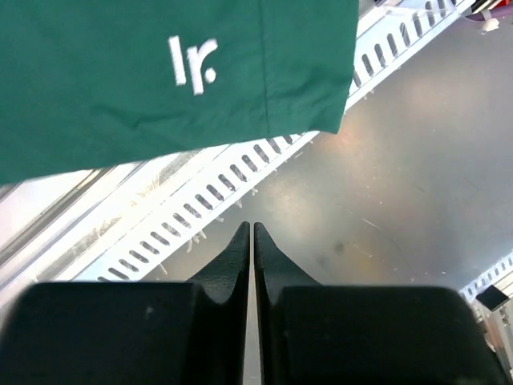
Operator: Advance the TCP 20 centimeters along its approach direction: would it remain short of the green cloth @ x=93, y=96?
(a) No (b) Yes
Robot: (a) No
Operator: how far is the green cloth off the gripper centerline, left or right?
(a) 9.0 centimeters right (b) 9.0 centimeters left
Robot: (b) 9.0 centimeters left
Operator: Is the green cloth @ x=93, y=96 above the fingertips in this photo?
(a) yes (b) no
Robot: (a) yes
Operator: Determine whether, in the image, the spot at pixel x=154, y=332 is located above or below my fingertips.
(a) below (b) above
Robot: (a) below
